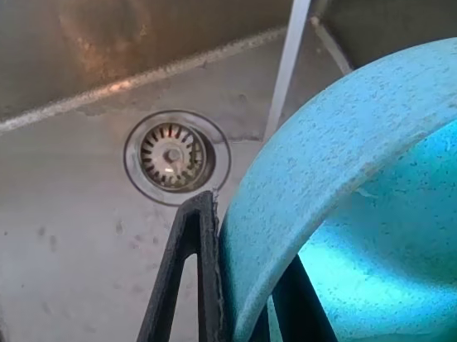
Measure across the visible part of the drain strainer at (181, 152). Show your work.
Real span ≈ 12.2 cm
Opposite edges: (128, 175), (222, 135)
Span in the image = √((222 - 128)² + (175 - 135)²) = 102 px
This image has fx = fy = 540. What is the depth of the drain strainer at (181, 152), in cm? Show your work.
Distance from the camera = focal length · real span / span in the image = 540 · 12.2 / 102 = 64.6 cm
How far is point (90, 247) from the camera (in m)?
0.569
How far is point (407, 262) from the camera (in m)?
0.177
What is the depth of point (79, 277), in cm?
55.5
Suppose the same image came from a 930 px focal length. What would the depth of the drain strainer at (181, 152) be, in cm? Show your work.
Distance from the camera = focal length · real span / span in the image = 930 · 12.2 / 102 = 111.2 cm
